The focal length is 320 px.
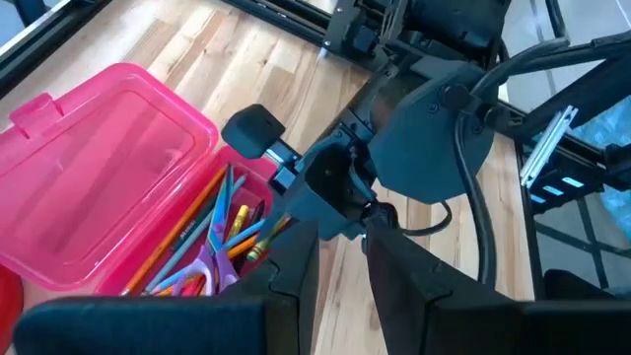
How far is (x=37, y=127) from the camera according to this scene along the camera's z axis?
0.295 meters

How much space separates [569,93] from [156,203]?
638 millimetres

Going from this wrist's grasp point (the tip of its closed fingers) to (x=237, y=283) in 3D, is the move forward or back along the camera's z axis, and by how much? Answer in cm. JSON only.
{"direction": "back", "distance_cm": 4.7}

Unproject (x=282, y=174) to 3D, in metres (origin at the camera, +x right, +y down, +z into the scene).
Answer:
(-0.029, -0.005, 0.266)

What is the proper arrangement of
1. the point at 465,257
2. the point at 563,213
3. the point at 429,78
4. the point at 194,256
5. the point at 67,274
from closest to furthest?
1. the point at 429,78
2. the point at 67,274
3. the point at 194,256
4. the point at 465,257
5. the point at 563,213

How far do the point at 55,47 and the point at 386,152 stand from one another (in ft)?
1.417

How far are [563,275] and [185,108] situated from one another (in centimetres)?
95.7

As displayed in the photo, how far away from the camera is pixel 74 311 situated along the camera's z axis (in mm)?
34

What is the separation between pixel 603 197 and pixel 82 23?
2817mm

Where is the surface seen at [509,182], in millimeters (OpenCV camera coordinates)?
(339, 5, 561)

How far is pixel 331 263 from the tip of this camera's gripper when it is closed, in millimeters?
283

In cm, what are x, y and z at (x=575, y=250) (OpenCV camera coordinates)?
(148.8, 40.9, 182.4)

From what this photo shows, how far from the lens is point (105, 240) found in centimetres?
30.8

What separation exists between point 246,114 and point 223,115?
17.8 centimetres

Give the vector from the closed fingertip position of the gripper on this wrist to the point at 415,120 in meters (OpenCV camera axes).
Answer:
(0.041, -0.050, 0.056)

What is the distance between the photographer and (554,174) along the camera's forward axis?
2.167 ft

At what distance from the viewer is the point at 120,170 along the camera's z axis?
0.345 m

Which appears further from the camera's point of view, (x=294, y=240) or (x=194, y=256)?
(x=194, y=256)

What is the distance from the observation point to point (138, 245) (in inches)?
11.66

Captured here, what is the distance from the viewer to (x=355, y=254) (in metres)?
0.396

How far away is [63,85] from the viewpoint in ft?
1.199

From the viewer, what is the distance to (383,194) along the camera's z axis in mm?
453

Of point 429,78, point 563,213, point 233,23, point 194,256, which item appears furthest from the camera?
point 563,213

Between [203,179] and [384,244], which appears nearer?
[384,244]

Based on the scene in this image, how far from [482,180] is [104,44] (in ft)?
1.960

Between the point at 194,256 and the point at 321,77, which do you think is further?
the point at 321,77

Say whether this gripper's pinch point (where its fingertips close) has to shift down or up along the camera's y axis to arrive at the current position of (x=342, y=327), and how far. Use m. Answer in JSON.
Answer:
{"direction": "down", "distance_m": 0.144}
